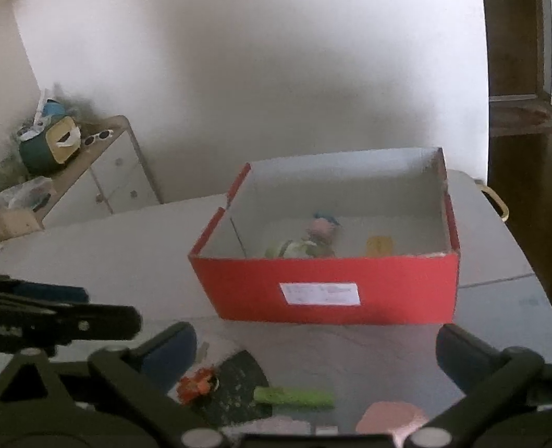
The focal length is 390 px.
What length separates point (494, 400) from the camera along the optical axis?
0.201 feet

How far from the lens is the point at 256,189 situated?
1.935ft

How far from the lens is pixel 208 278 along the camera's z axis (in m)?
0.43

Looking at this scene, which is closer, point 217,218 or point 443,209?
point 443,209

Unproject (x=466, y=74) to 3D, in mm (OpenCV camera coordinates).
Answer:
(625, -513, 1121)

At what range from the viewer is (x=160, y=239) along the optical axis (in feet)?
2.22

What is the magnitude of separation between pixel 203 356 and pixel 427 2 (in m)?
1.16

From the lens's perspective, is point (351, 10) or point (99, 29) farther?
point (99, 29)

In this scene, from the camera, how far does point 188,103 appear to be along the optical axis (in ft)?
4.27

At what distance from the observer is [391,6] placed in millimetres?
1032

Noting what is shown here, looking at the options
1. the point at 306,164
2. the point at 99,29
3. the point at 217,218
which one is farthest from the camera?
the point at 99,29

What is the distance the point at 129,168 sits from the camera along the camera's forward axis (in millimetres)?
1328

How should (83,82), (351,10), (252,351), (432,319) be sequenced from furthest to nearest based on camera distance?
(83,82)
(351,10)
(252,351)
(432,319)

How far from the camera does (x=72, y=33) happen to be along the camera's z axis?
1.16m

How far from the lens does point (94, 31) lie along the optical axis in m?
1.15

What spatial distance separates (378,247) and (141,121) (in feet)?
3.84

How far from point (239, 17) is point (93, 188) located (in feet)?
2.29

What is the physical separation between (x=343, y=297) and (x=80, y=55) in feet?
4.40

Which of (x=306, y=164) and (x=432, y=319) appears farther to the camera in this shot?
(x=306, y=164)

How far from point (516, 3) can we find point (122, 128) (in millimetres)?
2713

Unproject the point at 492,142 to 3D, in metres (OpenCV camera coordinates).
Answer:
(1.323, -0.515, 2.090)

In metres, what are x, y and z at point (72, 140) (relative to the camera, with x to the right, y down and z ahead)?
(-0.694, -0.283, 1.163)
